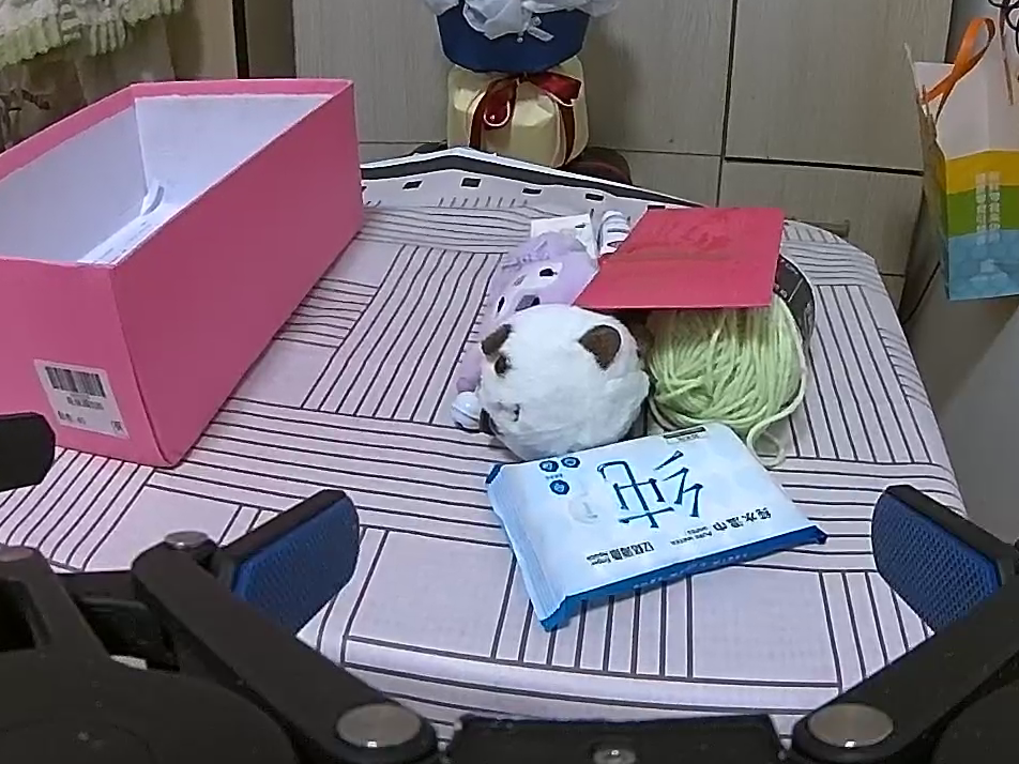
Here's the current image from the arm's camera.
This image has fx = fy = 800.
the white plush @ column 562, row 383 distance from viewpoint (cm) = 33.8
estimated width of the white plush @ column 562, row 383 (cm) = 7.5
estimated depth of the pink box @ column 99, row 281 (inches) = 11.1
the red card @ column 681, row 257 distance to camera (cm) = 42.0
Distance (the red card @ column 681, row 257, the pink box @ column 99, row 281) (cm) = 28.6
